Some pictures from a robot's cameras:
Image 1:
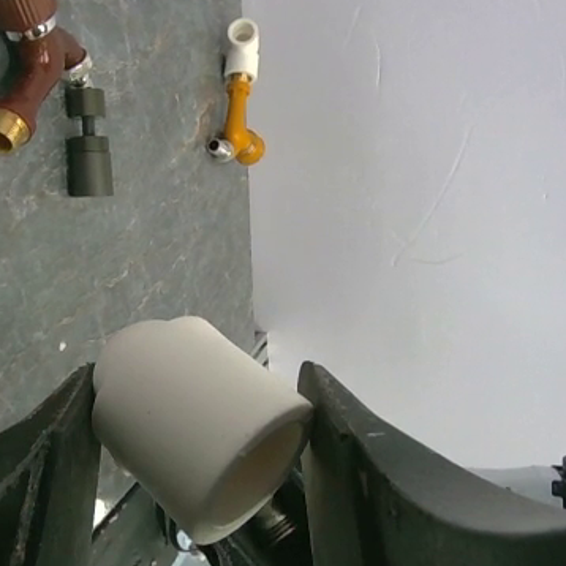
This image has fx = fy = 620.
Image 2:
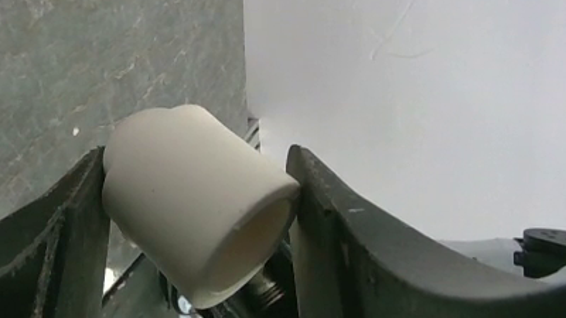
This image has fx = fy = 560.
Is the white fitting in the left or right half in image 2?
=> left
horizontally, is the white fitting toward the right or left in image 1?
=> left
